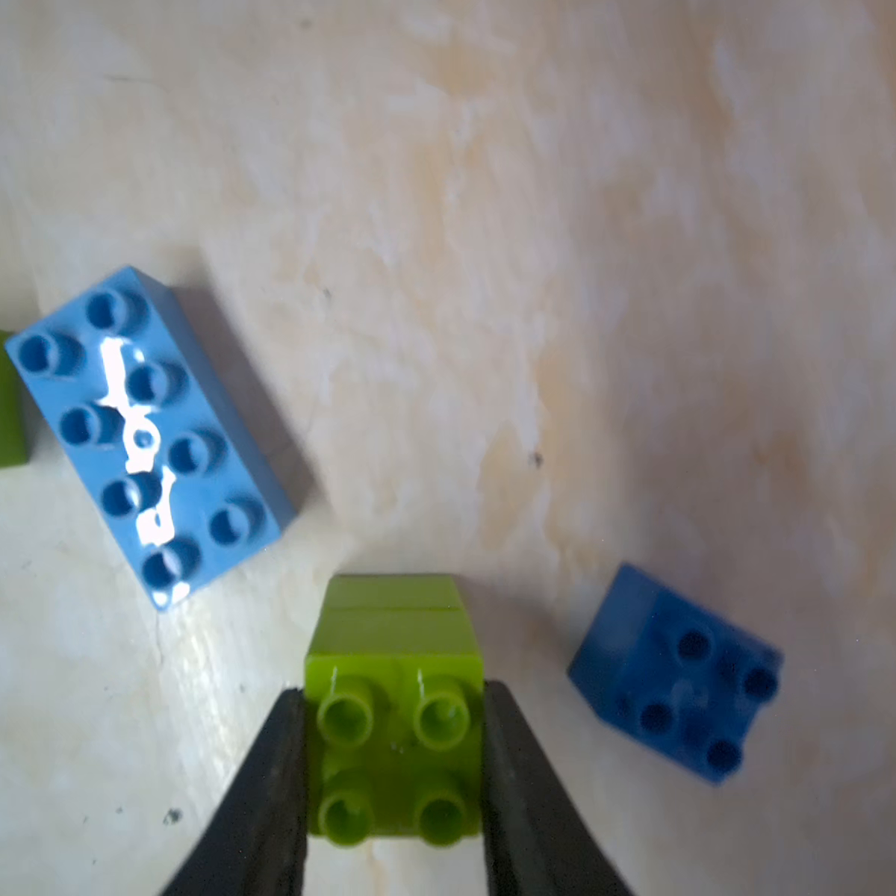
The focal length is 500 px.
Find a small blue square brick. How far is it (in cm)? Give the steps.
Pixel: (675, 676)
Edge pixels: (637, 739), (711, 613)
Size in the image = √((711 − 637)² + (739 − 613)²) = 146 px
Real size ≈ 3.0 cm
Depth = focal length × real size / size in the image = 500 × 3.0 / 146 = 10.3 cm
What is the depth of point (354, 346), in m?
0.126
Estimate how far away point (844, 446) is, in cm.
13.0
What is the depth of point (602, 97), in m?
0.126
